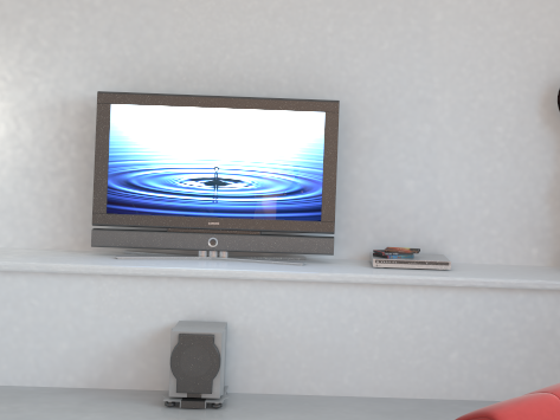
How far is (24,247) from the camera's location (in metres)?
6.23

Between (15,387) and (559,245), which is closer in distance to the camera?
(15,387)

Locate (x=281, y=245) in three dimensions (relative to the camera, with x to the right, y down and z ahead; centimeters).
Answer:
(1, 20, 593)

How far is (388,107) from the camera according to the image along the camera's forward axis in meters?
6.10

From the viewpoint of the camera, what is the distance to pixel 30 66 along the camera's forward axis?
20.2 feet

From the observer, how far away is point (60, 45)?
6144 millimetres

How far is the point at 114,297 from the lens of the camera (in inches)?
222

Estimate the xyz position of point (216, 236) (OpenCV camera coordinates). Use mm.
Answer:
(-355, 142, 5945)

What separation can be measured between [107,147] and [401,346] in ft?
6.44

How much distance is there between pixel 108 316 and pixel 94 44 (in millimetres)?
1610

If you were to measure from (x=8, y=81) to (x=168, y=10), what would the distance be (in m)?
1.01

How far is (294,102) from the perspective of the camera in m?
5.87

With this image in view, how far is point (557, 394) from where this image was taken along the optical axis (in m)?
2.87

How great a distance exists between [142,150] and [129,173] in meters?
0.14

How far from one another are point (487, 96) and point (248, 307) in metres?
1.87

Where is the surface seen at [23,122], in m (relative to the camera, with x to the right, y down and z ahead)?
(-1.49, -0.51, 6.18)

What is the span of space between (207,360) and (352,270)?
934 millimetres

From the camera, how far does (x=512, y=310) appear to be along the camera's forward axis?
556cm

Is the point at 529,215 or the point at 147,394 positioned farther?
the point at 529,215

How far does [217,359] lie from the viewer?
5281 mm
